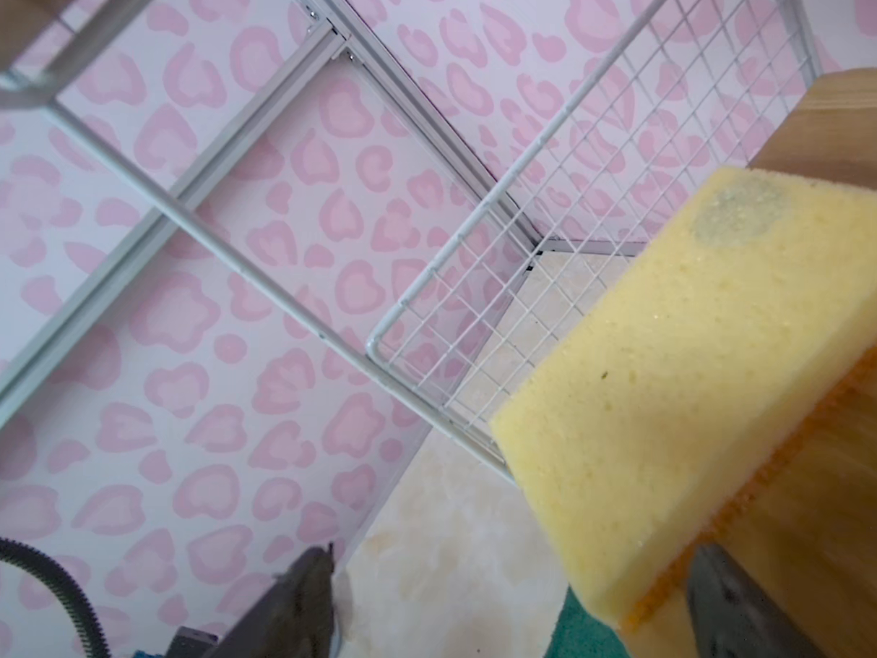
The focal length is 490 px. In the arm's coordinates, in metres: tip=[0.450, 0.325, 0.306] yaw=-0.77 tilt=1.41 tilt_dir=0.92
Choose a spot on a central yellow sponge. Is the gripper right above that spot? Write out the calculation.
Central yellow sponge: at (785, 266)
Going straight down, the gripper lands at: (587, 624)
Error right in the picture ~ 0.074 m
Error up in the picture ~ 0.058 m
Picture right, in the arm's axes = (cos(yaw), sin(yaw)) = (cos(-0.77), sin(-0.77)) = (0.718, -0.696)
Picture up, in the arm's axes = (-sin(yaw), cos(yaw)) = (0.696, 0.718)
Move = error right * picture right + error up * picture up = 0.074 * (0.718, -0.696) + 0.058 * (0.696, 0.718) = (0.093, -0.010) m
New position = tip + move = (0.450, 0.325) + (0.093, -0.010) = (0.543, 0.315) m
Length of the move = sqrt(0.093**2 + (-0.010)**2) = 0.094 m
Lined up (within 0.02 m)? 0.094 >= 0.02, so no
